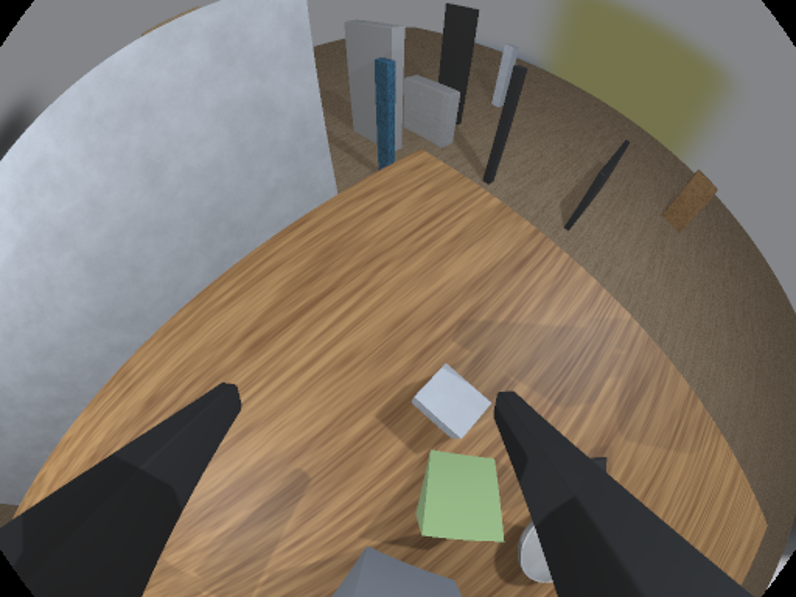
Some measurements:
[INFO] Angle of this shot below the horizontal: 63°
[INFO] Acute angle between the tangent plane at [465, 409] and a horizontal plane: 0°
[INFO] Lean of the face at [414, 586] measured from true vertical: 0°
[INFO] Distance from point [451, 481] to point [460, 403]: 5cm
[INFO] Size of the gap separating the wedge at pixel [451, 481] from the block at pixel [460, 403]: 1cm
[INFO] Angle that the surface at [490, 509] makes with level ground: 44°
